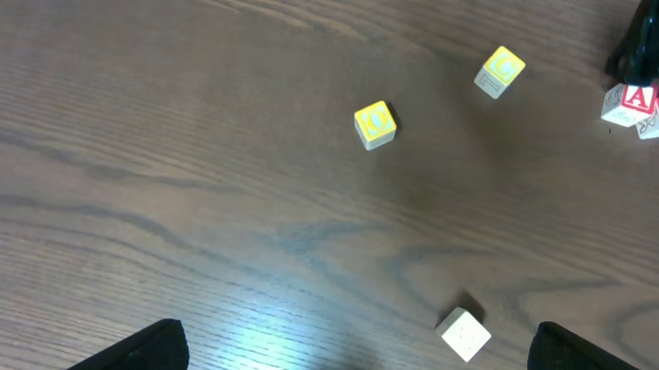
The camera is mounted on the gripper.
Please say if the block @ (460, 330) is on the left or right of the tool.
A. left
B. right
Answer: B
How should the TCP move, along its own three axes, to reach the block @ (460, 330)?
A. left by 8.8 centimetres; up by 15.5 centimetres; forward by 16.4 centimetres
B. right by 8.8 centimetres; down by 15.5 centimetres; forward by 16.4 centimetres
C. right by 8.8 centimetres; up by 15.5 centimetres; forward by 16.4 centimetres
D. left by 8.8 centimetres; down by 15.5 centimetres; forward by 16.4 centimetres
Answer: B
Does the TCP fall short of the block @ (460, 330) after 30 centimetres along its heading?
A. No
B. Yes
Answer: A
